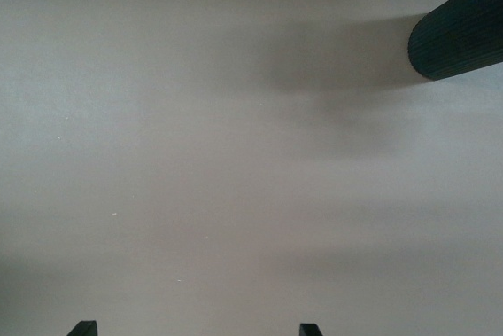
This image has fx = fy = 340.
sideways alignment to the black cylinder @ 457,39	Right by 279mm.
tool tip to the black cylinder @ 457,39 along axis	249mm.
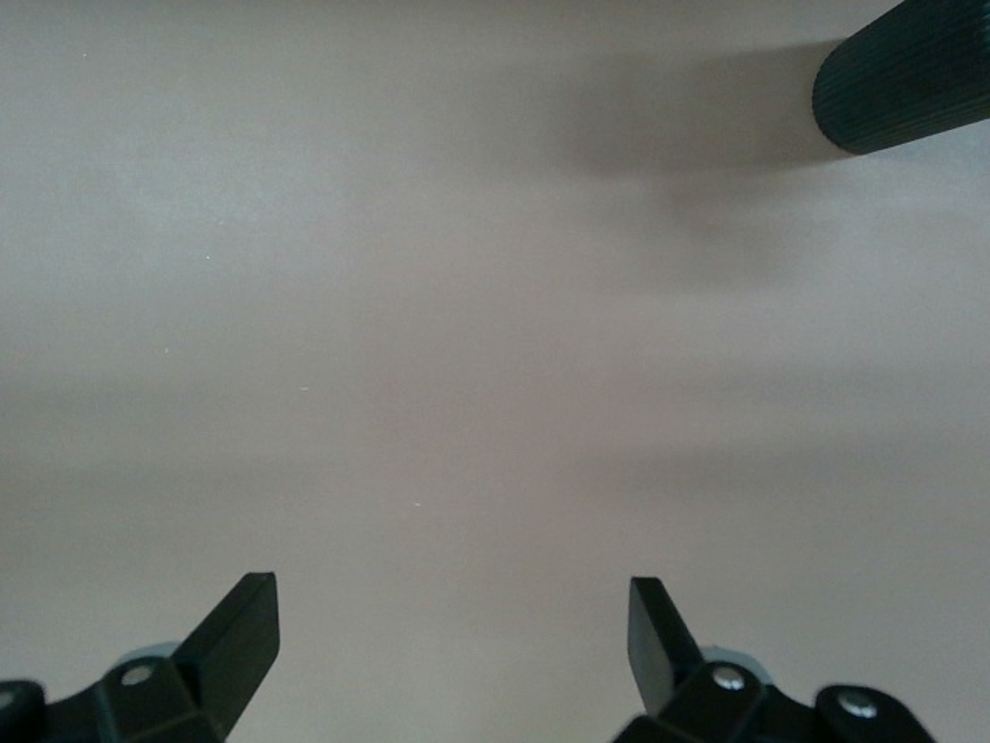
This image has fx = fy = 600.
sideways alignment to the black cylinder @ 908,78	Right by 275mm.
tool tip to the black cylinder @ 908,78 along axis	239mm.
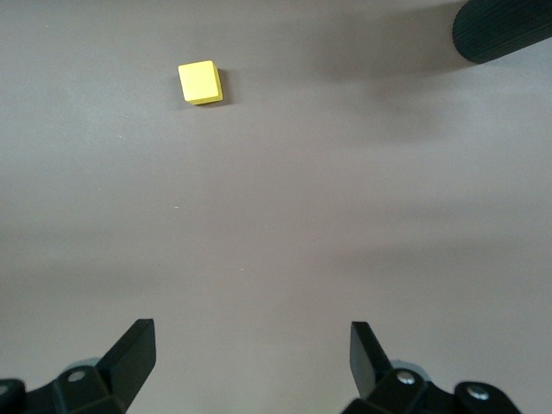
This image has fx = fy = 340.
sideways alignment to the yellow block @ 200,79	Left by 96mm.
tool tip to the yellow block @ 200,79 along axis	333mm.
